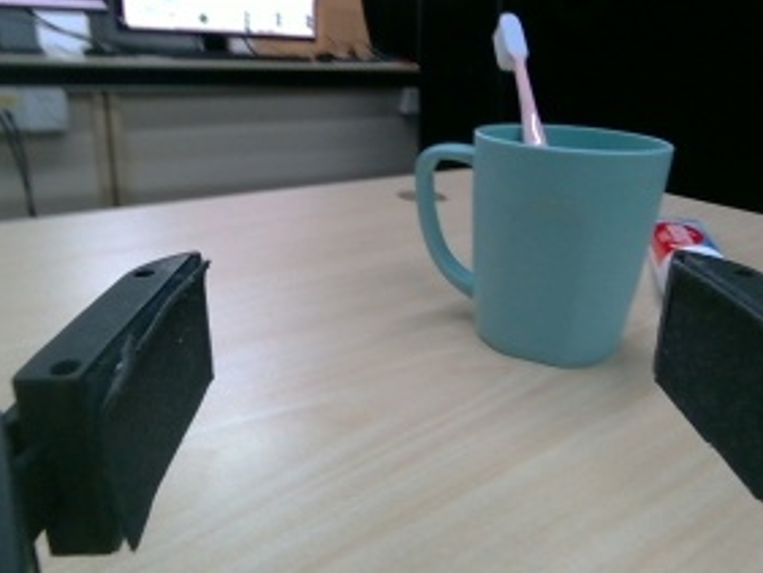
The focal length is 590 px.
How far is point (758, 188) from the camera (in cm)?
108.3
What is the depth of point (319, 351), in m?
0.275
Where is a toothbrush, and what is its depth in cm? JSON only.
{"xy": [511, 52], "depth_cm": 31.9}
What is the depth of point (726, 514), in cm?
18.5
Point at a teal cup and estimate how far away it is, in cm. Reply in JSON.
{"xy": [568, 196], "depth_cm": 23.8}
